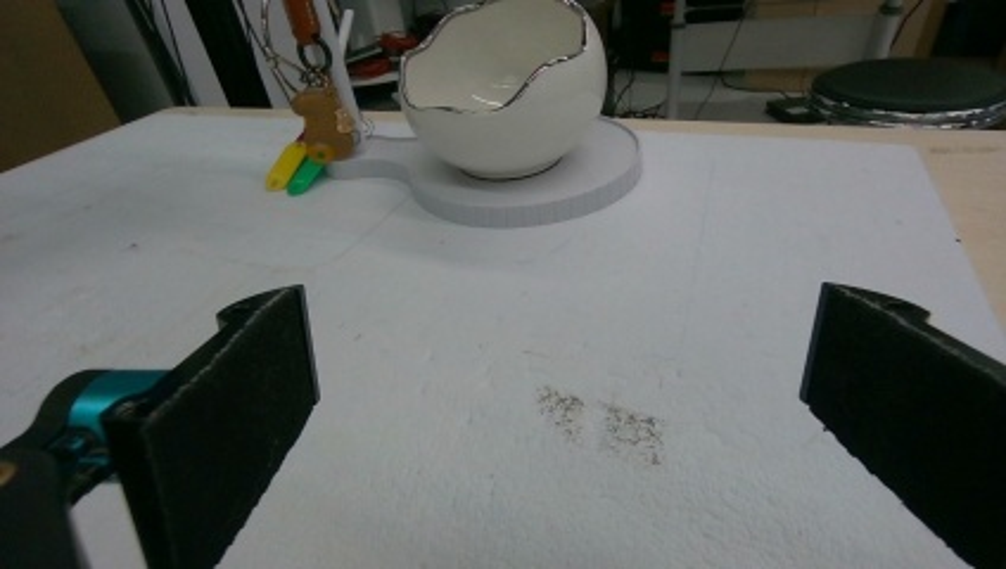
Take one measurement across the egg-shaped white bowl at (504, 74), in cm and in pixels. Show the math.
True span ≈ 12.8 cm
Edge pixels: (402, 90), (603, 90)
Span in the image = 603 - 402 = 201 px
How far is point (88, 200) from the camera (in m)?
0.441
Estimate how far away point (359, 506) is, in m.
0.180
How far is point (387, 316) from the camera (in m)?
0.265
